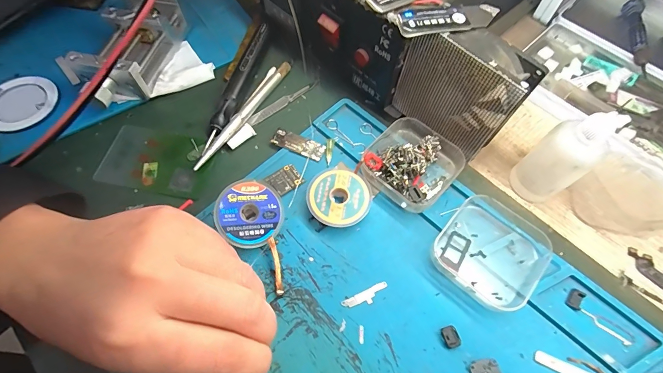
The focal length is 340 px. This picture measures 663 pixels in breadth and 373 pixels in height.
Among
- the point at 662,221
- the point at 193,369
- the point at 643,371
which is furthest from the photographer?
the point at 662,221

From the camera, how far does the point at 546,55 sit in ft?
1.042

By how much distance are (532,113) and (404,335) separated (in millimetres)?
222

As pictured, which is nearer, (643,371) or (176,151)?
(643,371)

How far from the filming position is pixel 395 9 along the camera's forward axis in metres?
0.217

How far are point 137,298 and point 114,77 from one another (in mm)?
208

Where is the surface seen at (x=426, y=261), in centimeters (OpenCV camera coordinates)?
(6.5, 5.1, 23.1)

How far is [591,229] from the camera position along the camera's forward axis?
0.248 meters

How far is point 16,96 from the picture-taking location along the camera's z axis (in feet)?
0.935

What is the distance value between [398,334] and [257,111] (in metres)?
0.204

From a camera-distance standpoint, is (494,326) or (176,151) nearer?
(494,326)

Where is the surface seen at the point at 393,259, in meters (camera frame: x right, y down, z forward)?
(0.043, 0.050, 0.232)

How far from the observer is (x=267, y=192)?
0.236 meters

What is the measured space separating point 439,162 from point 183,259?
0.192 meters

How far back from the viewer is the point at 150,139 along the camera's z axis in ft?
0.906

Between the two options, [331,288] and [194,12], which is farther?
[194,12]

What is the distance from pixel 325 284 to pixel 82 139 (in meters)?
0.230

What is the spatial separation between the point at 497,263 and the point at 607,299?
0.235 ft

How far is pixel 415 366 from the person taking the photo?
0.202 metres

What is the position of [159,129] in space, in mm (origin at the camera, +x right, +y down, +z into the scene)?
(-144, -47, 280)

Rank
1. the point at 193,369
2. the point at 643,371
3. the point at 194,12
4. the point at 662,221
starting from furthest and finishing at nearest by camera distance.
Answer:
1. the point at 194,12
2. the point at 662,221
3. the point at 643,371
4. the point at 193,369

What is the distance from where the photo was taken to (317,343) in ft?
0.681

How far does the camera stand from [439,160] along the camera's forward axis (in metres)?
0.260
